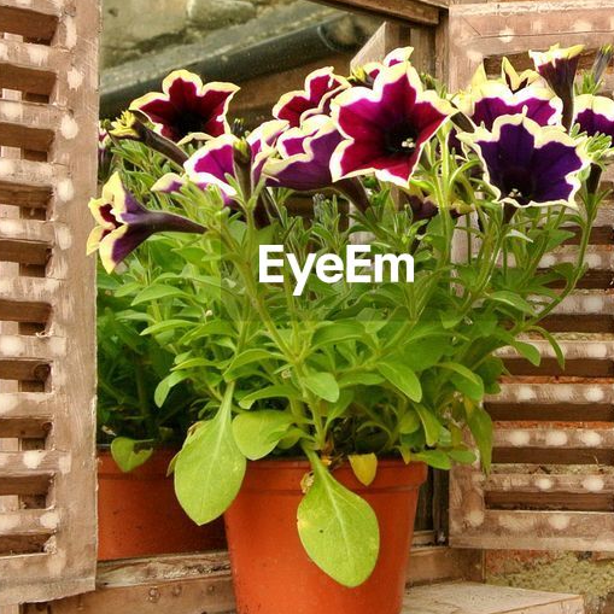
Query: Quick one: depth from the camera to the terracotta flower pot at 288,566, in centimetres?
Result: 117.6 cm.
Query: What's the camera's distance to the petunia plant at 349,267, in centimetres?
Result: 117.2 cm.
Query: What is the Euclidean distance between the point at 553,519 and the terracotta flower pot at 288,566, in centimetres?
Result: 25.4 cm.
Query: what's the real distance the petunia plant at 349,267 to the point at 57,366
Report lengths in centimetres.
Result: 17.3 cm.
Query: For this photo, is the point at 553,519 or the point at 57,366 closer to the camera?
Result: The point at 57,366.
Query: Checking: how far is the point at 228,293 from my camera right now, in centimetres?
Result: 114.9 cm.
